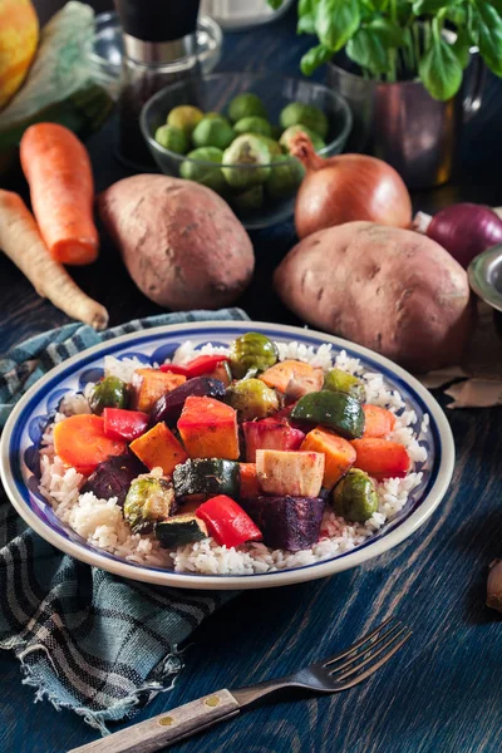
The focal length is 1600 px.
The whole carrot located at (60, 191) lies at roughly 1.25 m from the camera.
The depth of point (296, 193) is 1.25 m.
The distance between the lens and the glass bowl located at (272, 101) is 1.38 m.
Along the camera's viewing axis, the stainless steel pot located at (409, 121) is 1.30 m out.
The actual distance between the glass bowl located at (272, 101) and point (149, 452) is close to 0.52 m.
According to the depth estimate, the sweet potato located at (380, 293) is 1.11 m from the camera.
